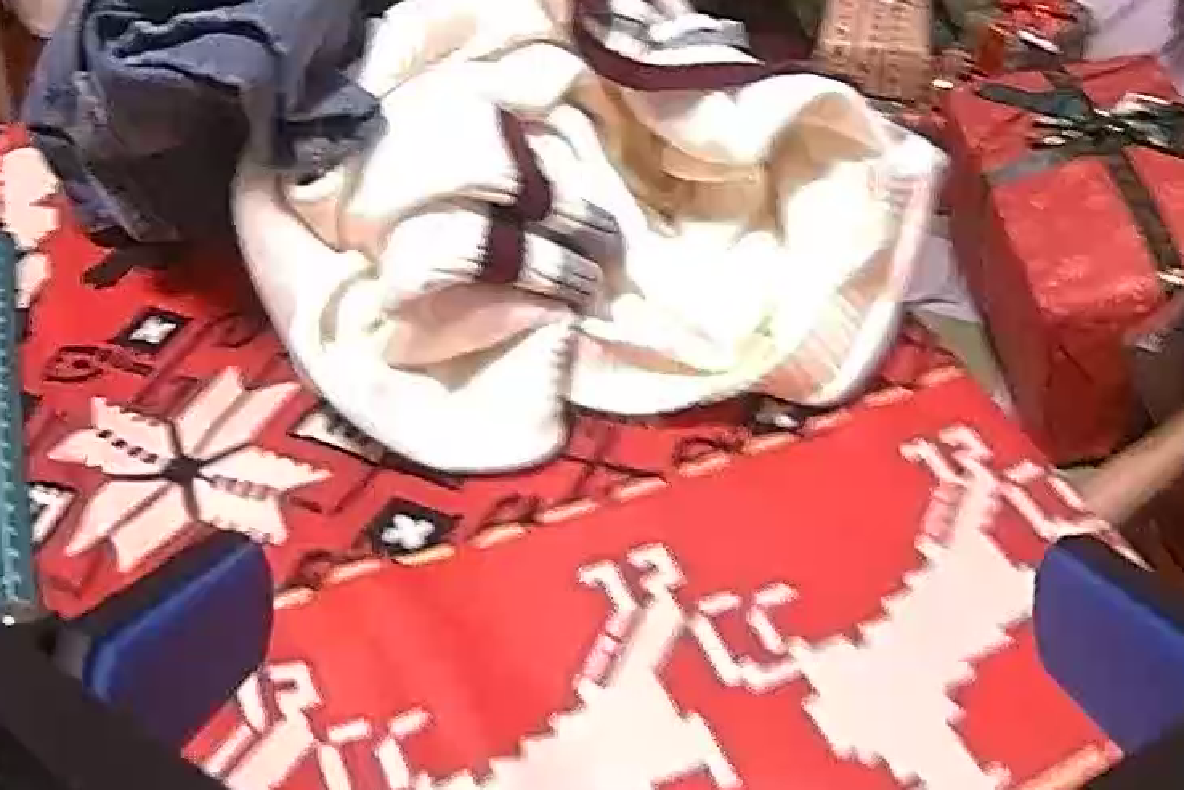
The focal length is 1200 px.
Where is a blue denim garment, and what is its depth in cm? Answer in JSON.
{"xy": [212, 26], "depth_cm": 35.3}
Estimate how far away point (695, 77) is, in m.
0.404
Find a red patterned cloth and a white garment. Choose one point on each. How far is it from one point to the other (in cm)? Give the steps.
Red patterned cloth: at (639, 651), depth ≈ 32.7 cm
White garment: at (729, 244), depth ≈ 42.8 cm
Gap across the image ≈ 12.0 cm
Depth gap = 42.8 − 32.7 = 10.1 cm
Total distance = √(gap across the image² + depth gap²) = √(12.0² + 10.1²) = 15.7 cm
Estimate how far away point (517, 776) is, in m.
0.295
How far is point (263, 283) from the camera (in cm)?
37.9
